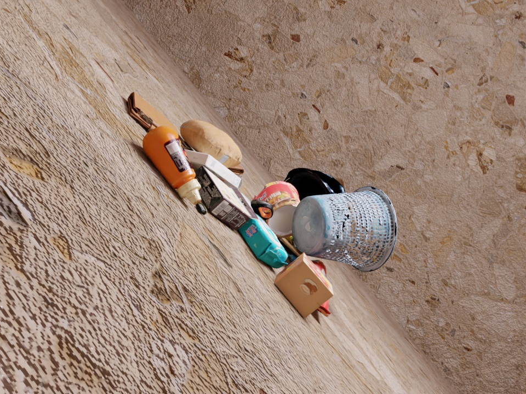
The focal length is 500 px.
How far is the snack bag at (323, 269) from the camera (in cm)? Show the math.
Endpoints: (318, 260), (324, 315)
Real span ≈ 13.1 cm
Span in the image = sqrt((324 - 318)^2 + (315 - 260)^2) = 55 px
Distance = focal length * real span / span in the image = 500 * 13.1 / 55 = 119.1 cm
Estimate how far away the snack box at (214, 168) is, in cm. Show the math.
Endpoints: (184, 150), (241, 181)
Real span ≈ 14.5 cm
Span in the image = sqrt((241 - 184)^2 + (181 - 150)^2) = 65 px
Distance = focal length * real span / span in the image = 500 * 14.5 / 65 = 111.5 cm
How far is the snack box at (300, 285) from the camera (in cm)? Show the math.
Endpoints: (291, 261), (328, 305)
Real span ≈ 11.7 cm
Span in the image = sqrt((328 - 291)^2 + (305 - 261)^2) = 57 px
Distance = focal length * real span / span in the image = 500 * 11.7 / 57 = 102.6 cm
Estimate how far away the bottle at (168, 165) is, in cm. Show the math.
Endpoints: (157, 126), (193, 204)
Real span ≈ 15.0 cm
Span in the image = sqrt((193 - 157)^2 + (204 - 126)^2) = 86 px
Distance = focal length * real span / span in the image = 500 * 15.0 / 86 = 87.2 cm
